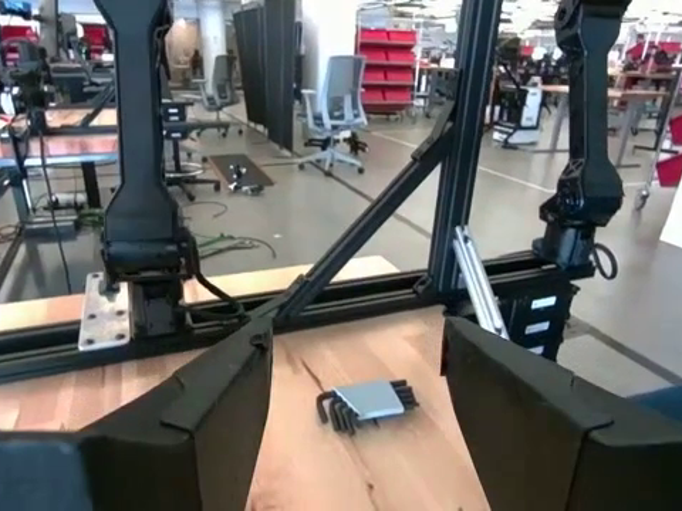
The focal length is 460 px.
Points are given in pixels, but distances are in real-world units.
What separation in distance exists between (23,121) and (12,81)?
0.168 meters

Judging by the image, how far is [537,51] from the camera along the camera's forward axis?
15.480ft

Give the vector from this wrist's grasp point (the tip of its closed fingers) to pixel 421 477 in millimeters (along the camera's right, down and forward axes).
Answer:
(58, 156, 254)

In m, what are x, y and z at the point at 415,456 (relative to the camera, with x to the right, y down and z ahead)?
(0.062, 0.168, 0.383)

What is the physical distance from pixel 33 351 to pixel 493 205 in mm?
3417

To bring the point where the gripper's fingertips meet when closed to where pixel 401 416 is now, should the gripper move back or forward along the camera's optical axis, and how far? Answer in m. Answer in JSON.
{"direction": "forward", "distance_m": 0.316}

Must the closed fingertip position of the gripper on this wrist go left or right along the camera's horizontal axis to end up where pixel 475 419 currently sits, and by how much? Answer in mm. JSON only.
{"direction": "right", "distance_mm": 20}

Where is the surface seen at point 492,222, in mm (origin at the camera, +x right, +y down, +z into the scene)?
(1012, -223, 3131)

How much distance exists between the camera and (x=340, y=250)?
1.771 ft

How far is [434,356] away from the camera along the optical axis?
519 mm

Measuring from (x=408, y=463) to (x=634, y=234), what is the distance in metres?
3.854

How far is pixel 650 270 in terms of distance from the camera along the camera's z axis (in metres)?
2.929

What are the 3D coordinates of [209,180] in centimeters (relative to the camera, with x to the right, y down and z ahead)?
(-111.9, -63.3, 387.3)

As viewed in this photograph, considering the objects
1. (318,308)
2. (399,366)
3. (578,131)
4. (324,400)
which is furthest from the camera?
(578,131)

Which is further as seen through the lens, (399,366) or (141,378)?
(399,366)

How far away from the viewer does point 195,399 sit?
0.213ft

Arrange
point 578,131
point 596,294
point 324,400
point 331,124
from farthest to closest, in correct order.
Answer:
point 331,124 > point 596,294 > point 578,131 > point 324,400

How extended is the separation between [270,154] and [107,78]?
7.422ft

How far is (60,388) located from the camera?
0.433 metres

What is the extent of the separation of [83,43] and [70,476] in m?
3.901

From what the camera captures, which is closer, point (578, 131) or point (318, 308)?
point (318, 308)

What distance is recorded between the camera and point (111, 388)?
1.437 feet

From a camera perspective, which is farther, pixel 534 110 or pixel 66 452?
pixel 534 110

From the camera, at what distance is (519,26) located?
469.5 centimetres

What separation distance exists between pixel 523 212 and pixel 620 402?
11.609 feet

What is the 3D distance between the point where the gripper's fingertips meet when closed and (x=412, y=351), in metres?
0.432

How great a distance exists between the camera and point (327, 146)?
16.046ft
